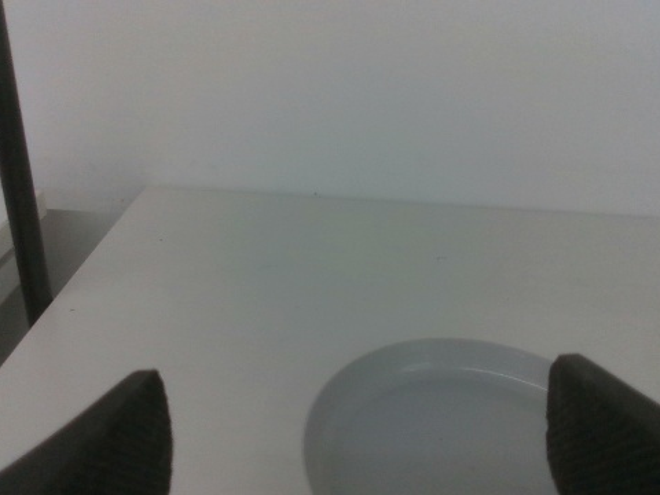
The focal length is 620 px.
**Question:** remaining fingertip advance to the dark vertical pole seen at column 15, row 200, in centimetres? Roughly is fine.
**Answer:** 29 cm

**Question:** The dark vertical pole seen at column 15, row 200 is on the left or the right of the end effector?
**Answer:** left

